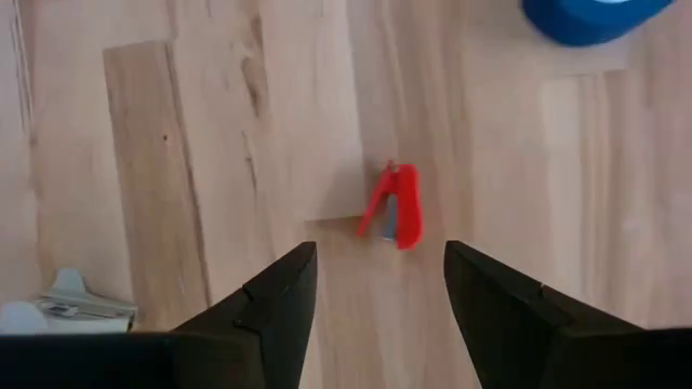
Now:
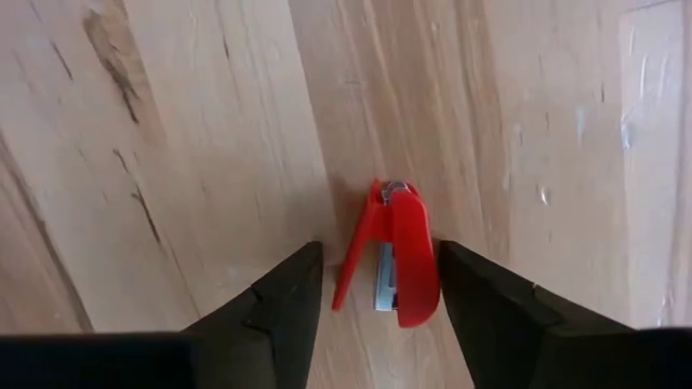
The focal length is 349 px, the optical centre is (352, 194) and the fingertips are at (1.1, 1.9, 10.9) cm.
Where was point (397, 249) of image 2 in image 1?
[400, 203]
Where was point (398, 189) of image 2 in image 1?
[404, 169]
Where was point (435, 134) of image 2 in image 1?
[429, 139]
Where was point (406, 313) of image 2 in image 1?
[401, 241]
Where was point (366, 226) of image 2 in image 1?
[381, 188]
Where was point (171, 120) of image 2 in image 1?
[277, 117]
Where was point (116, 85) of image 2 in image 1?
[251, 96]
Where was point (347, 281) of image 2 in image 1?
[366, 215]
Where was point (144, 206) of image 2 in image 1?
[251, 165]
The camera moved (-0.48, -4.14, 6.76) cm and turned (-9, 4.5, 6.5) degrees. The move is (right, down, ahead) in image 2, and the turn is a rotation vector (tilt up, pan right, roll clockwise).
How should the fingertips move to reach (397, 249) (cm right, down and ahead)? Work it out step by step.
Same point in image 1: (400, 203)
Lens distortion: small
With the camera's turn undone = (400, 203) rotated by (9, -4.5, -6.5) degrees = (370, 144)
Disparity in y = 144 - 249 = -105 px
Pixels from centre = 144 - 194 = -50 px
Depth = (focal length * move down - pixels from centre * move ahead) / disparity = (349 * (-4.14) - (-50) * 6.76) / (-105) = (-1444.86 - (-338)) / (-105) = -1106.86 / (-105) = 10.5 cm
Right of the camera = (x - centre x) * depth / focal length = (397 - 352) * 10.5 / 349 = 1.4 cm
Down from the camera = (y - centre y) * depth / focal length = (249 - 194) * 10.5 / 349 = 1.7 cm
From the fingertips = (right, down, depth) - fingertips = (1.4, 1.7, 10.5) - (1.1, 1.9, 10.9) = (0.3, -0.2, -0.4) cm
Between the fingers? yes
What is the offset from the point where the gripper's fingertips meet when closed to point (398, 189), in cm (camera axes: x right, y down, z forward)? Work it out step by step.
Same point in image 1: (404, 169)
Lens distortion: small
With the camera's turn undone = (404, 169) rotated by (9, -4.5, -6.5) degrees = (371, 109)
Disparity in y = 109 - 189 = -80 px
Pixels from centre = 109 - 194 = -85 px
Depth = (focal length * move down - pixels from centre * move ahead) / disparity = (349 * (-4.14) - (-85) * 6.76) / (-80) = (-1444.86 - (-574.6)) / (-80) = -870.26 / (-80) = 10.9 cm
Right of the camera = (x - centre x) * depth / focal length = (398 - 352) * 10.9 / 349 = 1.4 cm
Down from the camera = (y - centre y) * depth / focal length = (189 - 194) * 10.9 / 349 = -0.2 cm
From the fingertips = (right, down, depth) - fingertips = (1.4, -0.2, 10.9) - (1.1, 1.9, 10.9) = (0.3, -2.1, 0.0) cm
Between the fingers? no
